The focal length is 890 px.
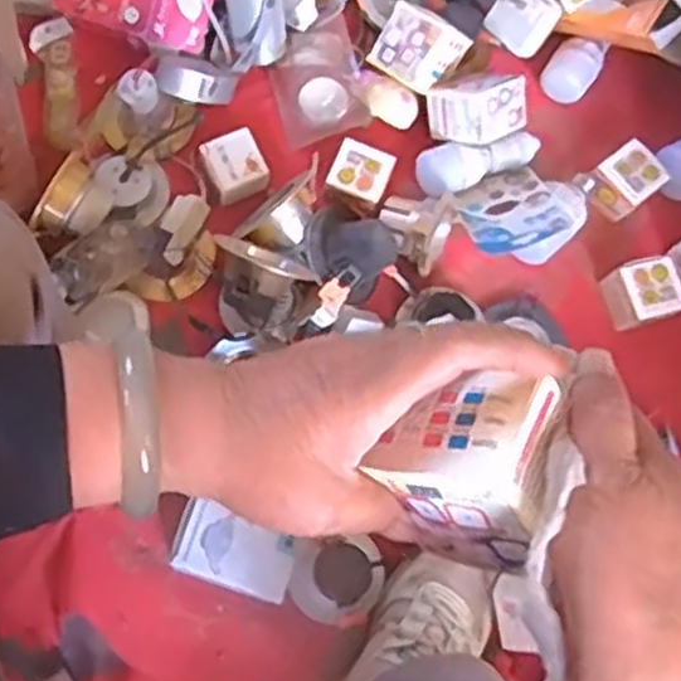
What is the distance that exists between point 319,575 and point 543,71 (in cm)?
56.9

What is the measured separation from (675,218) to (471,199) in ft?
0.69

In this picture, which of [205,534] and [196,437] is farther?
[205,534]

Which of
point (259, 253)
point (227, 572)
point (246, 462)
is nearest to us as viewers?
point (246, 462)

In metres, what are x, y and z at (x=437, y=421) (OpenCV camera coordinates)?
(0.035, 0.030, 0.342)

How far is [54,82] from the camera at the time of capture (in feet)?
2.86

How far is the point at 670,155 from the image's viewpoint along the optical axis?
950 mm

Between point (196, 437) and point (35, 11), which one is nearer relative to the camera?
point (196, 437)

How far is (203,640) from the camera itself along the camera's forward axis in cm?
79.1

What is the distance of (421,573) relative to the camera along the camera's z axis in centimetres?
79.9

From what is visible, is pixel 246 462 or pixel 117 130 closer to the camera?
pixel 246 462

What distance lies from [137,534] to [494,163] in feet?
1.66

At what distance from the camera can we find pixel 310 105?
35.80 inches

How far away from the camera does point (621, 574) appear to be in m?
0.31

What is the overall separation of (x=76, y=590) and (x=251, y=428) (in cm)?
53.5

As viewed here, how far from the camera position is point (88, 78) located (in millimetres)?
906

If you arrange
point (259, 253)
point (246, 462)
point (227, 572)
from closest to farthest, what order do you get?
1. point (246, 462)
2. point (227, 572)
3. point (259, 253)

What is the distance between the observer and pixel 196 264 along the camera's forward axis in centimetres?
86.8

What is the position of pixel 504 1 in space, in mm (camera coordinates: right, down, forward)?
(164, -348, 937)

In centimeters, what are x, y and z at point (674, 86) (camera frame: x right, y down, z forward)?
(33.5, -26.1, 96.2)

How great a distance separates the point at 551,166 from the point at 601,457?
676 mm

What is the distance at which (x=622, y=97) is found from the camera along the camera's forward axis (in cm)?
97.9

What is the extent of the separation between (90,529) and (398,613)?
27.8cm
